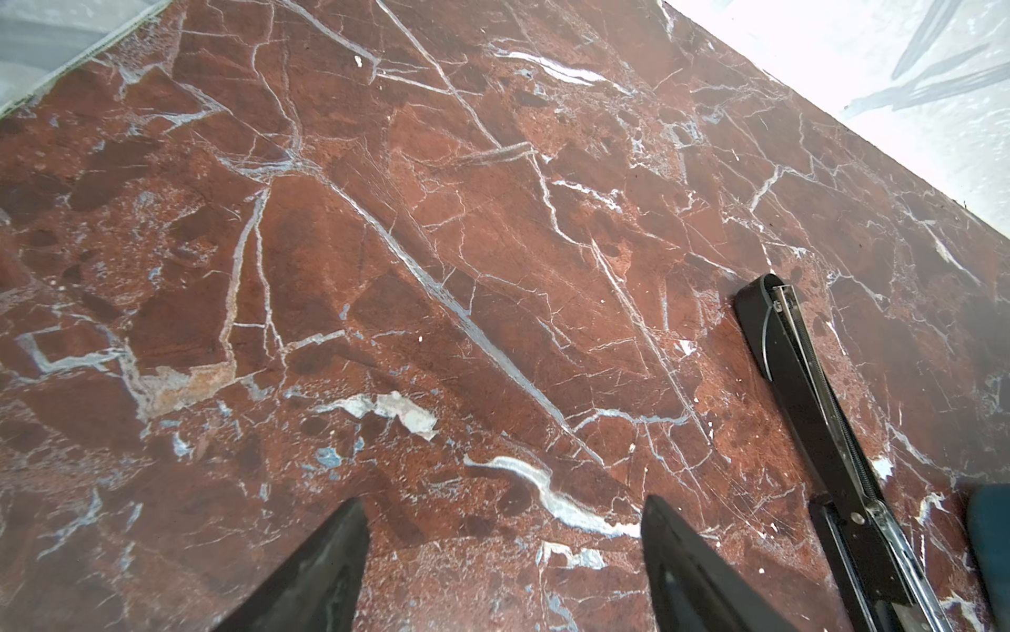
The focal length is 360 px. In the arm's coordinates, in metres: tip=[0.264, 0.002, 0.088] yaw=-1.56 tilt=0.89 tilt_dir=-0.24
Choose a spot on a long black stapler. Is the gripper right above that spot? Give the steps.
Long black stapler: pixel (889, 598)
Where the gripper would land: (449, 499)
Gap right in the image: about 0.245 m
Gap up in the image: about -0.052 m
Image right, in the arm's axes = (cos(yaw), sin(yaw)) = (cos(-1.56), sin(-1.56)) = (0.011, -1.000)
Image up, in the arm's axes = (-sin(yaw), cos(yaw)) = (1.000, 0.011)
Move = gap right * image right + gap up * image up = 0.245 * (0.011, -1.000) + (-0.052) * (1.000, 0.011) = (-0.049, -0.246) m
New position = tip + move = (0.264, 0.002) + (-0.049, -0.246) = (0.215, -0.244) m
Length of the move = sqrt((-0.049)^2 + (-0.246)^2) = 0.251 m
Lined up (within 0.02 m)? 0.251 >= 0.02, so no
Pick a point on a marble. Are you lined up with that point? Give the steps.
Marble: pixel (384, 242)
Where the gripper would land: (449, 499)
Gap right in the image: about -0.043 m
Gap up in the image: about 0.122 m
Image right, in the arm's axes = (cos(yaw), sin(yaw)) = (cos(-1.56), sin(-1.56)) = (0.011, -1.000)
Image up, in the arm's axes = (-sin(yaw), cos(yaw)) = (1.000, 0.011)
Move = gap right * image right + gap up * image up = -0.043 * (0.011, -1.000) + 0.122 * (1.000, 0.011) = (0.122, 0.044) m
New position = tip + move = (0.264, 0.002) + (0.122, 0.044) = (0.386, 0.046) m
Length of the move = sqrt(0.122^2 + 0.044^2) = 0.130 m
Lined up (within 0.02 m)? 0.130 >= 0.02, so no
